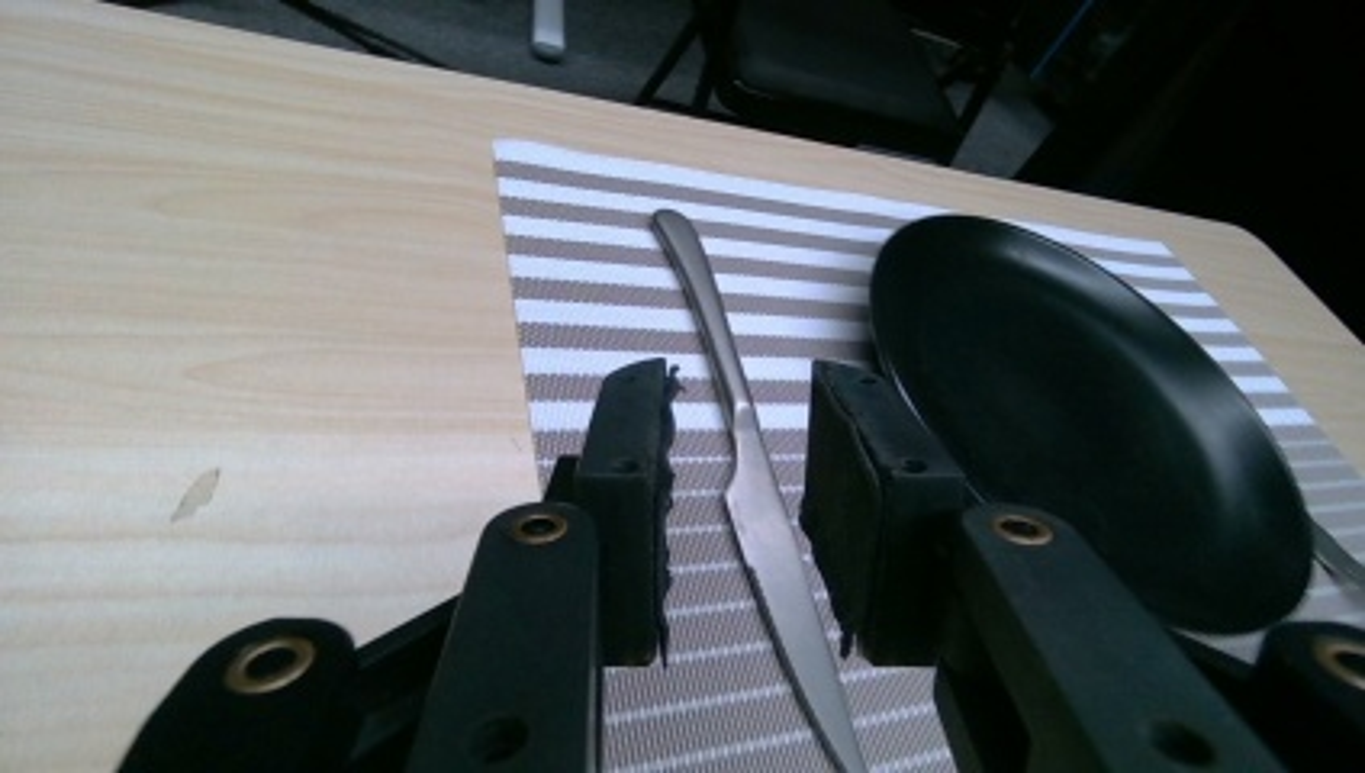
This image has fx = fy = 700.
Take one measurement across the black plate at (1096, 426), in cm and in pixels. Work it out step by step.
Actual span: about 20.5 cm
Opposite edges: (876, 270), (1308, 562)
Span in the image = sqrt((1308 - 876)^2 + (562 - 270)^2) = 521 px
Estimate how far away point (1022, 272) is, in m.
0.36
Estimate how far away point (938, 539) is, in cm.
7.6
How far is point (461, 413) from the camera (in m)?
0.22
